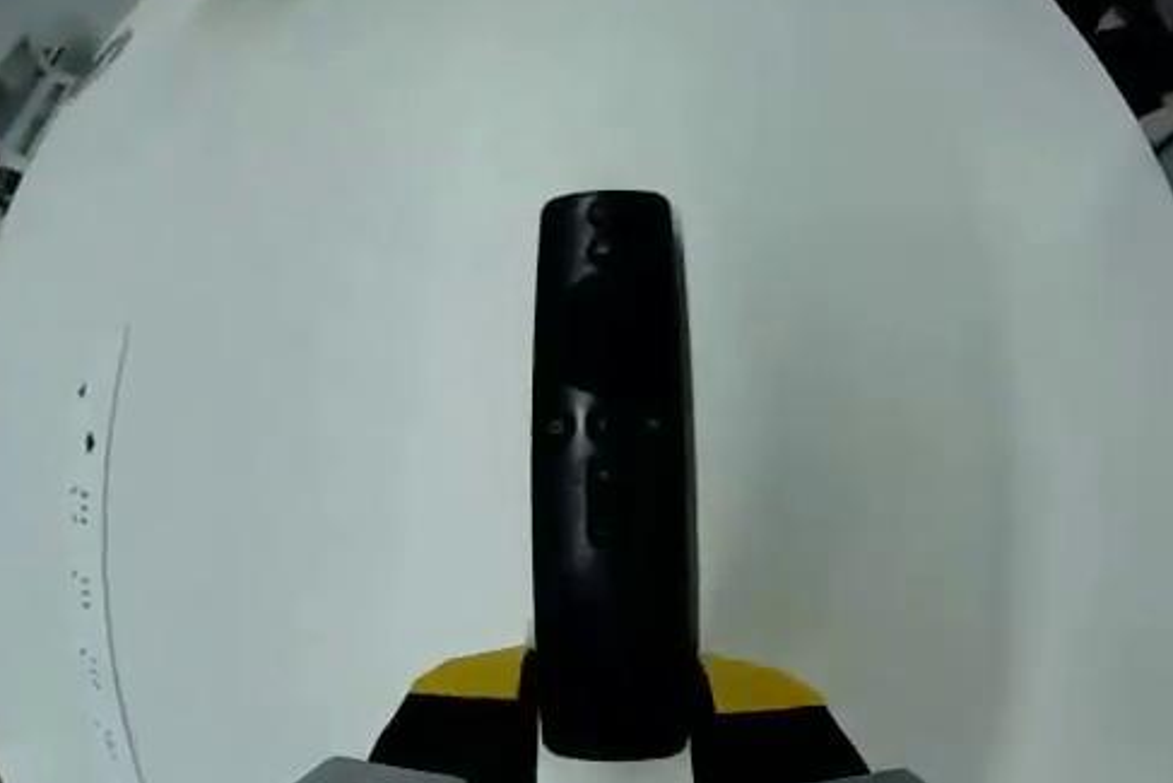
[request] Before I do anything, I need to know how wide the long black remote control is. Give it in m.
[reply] 0.038
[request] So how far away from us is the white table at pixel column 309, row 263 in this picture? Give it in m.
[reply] 0.160
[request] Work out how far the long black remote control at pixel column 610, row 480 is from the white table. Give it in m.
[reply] 0.140
